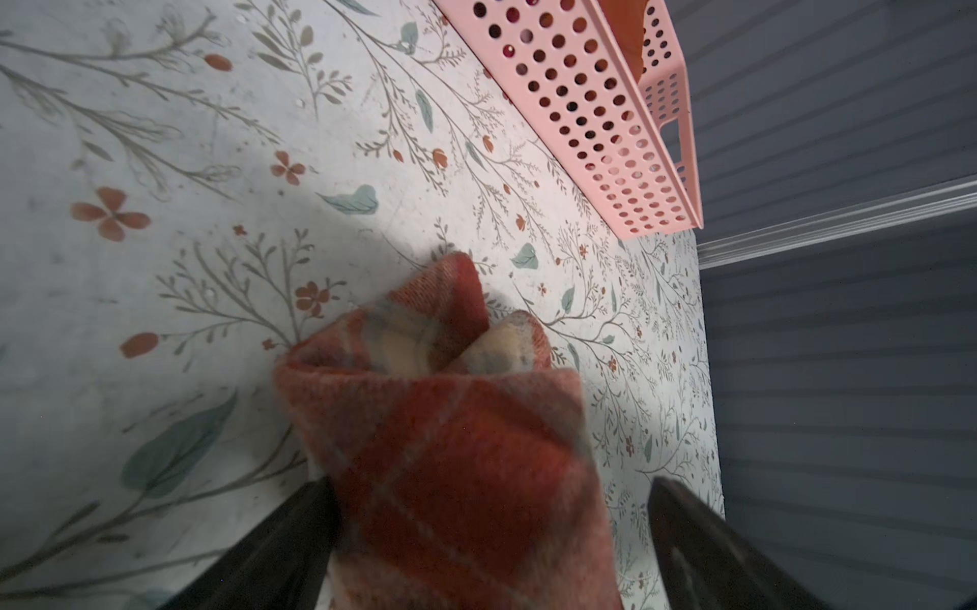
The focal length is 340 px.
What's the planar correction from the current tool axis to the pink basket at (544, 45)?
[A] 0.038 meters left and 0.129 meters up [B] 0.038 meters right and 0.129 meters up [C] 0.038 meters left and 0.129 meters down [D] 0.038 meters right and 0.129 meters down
[B]
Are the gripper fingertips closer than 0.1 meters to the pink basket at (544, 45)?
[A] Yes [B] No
[B]
